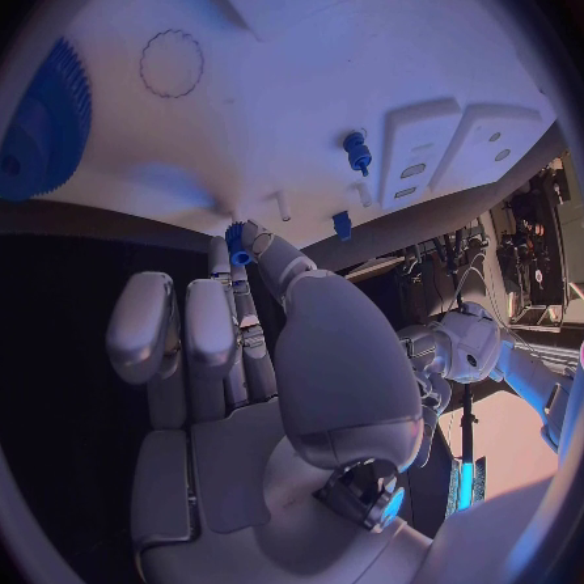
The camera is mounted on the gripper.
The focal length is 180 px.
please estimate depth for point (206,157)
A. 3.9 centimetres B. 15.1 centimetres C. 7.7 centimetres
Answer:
C
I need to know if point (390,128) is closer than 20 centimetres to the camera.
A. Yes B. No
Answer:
A
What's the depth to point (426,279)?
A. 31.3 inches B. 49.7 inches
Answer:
B
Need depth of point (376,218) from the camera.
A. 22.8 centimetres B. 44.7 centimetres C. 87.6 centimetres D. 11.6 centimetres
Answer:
A
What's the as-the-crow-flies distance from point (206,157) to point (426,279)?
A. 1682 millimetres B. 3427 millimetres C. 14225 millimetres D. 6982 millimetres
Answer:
A
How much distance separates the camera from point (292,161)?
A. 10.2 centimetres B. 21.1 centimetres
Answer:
A
